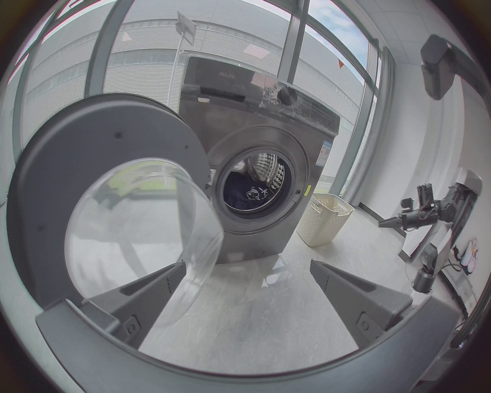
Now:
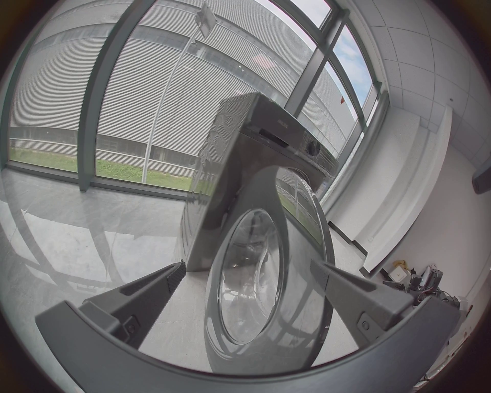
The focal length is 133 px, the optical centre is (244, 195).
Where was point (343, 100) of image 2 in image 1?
[342, 64]
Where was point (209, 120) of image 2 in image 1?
hidden
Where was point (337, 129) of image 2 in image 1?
[344, 96]
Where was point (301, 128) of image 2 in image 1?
[259, 75]
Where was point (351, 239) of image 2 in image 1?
[386, 220]
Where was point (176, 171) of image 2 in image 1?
hidden
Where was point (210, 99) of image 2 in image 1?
hidden
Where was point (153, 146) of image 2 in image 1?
hidden
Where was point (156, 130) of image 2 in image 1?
hidden
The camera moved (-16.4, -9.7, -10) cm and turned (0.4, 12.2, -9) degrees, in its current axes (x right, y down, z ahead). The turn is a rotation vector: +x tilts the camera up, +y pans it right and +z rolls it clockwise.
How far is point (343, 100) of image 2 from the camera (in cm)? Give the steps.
Same point in image 1: (342, 64)
Lens distortion: too large to triangulate
Estimated depth: about 128.9 cm
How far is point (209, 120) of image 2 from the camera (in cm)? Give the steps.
Same point in image 1: hidden, so can't triangulate
Estimated depth: about 92.9 cm
